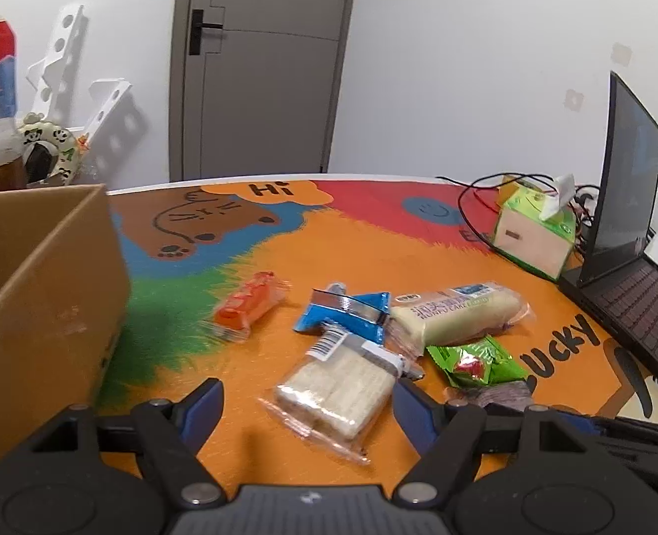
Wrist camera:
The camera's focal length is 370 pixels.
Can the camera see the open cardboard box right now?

Yep

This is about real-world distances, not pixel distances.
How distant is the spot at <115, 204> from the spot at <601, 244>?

Roughly 57.1 cm

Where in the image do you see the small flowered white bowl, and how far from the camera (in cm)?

I can't spot any small flowered white bowl.

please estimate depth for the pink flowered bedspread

There isn't a pink flowered bedspread in this view.

